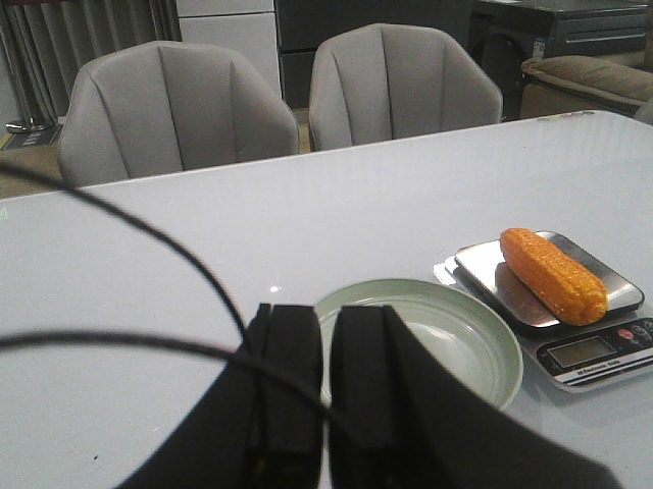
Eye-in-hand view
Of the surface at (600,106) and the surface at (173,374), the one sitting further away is the surface at (600,106).
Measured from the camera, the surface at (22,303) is 22.9 in away.
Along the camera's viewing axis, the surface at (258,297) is 22.3 in out.
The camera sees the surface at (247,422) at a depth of 2.8 in.
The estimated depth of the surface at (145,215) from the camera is 30.2 in.
